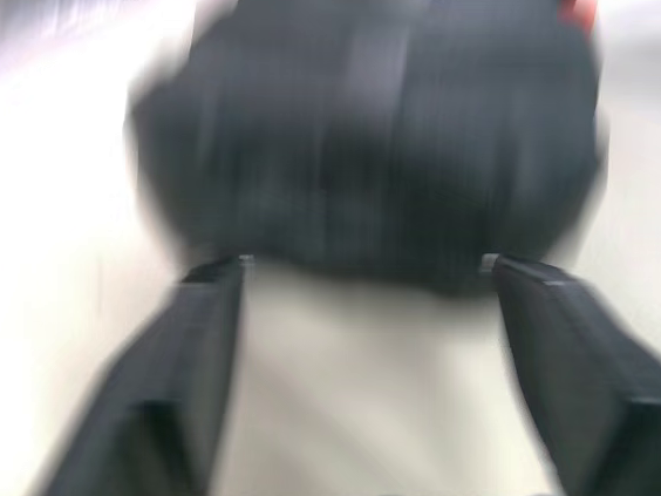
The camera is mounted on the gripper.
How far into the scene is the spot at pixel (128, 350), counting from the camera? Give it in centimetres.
6.7
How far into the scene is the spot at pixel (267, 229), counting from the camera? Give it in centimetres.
10.6
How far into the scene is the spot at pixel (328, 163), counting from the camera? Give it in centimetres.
10.2
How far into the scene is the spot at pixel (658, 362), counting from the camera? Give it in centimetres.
6.4
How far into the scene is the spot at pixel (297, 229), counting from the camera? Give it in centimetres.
10.6
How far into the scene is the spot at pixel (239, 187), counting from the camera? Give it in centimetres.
10.4
